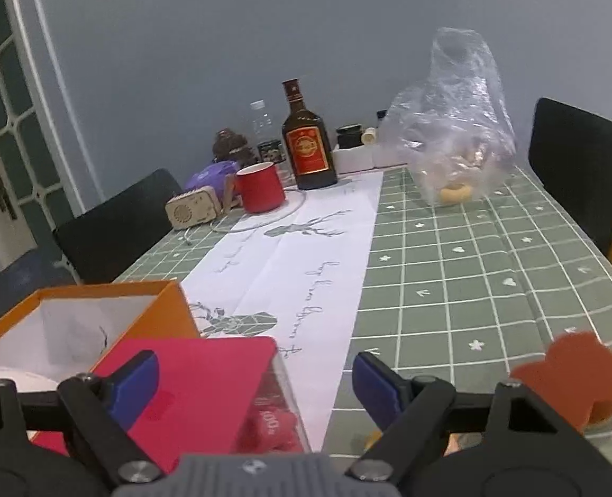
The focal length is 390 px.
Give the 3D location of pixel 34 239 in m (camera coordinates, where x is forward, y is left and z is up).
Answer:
(1.627, 1.338, 0.056)

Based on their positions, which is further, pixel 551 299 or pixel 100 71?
pixel 100 71

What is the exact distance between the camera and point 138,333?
0.876 ft

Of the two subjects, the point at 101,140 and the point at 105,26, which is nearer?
the point at 105,26

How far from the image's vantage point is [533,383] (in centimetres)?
23.1

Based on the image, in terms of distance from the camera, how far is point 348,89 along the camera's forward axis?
0.955 meters

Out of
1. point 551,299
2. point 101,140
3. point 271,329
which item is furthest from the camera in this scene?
point 101,140

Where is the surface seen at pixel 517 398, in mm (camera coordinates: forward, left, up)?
(80, -52, -35)

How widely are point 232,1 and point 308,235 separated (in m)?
0.705

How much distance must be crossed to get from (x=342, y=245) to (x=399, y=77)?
0.566 m

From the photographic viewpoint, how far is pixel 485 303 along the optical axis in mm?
380

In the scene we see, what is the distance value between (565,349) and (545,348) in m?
0.054

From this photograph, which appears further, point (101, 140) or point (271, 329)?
point (101, 140)

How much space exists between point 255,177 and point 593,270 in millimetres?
638

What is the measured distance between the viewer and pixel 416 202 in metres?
0.681

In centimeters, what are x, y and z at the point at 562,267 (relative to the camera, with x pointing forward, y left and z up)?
(39.0, -30.1, -1.9)

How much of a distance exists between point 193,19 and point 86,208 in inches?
30.58

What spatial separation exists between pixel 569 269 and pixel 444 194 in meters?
0.271

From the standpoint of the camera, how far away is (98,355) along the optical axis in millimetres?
401

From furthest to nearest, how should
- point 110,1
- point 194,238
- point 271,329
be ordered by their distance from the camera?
point 110,1, point 194,238, point 271,329

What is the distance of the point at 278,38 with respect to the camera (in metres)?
0.925

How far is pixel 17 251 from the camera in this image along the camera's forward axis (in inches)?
64.29

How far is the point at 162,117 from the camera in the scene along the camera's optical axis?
1.084m
